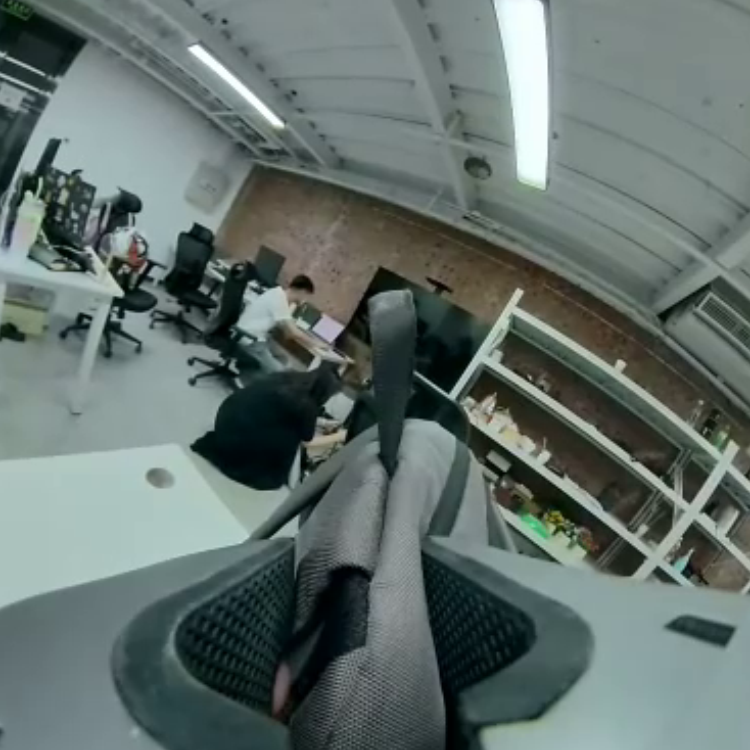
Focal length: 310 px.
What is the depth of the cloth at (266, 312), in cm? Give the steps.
Actual span ≈ 44.4 cm
Edges: (244, 332), (284, 298)
Span in the image = √((284 - 244)² + (332 - 298)²) = 52 px
Distance from the camera = focal length · actual span / span in the image = 310 · 44.4 / 52 = 264.7 cm
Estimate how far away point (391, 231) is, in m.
3.268
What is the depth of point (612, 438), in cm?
229.4
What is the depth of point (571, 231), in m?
2.305
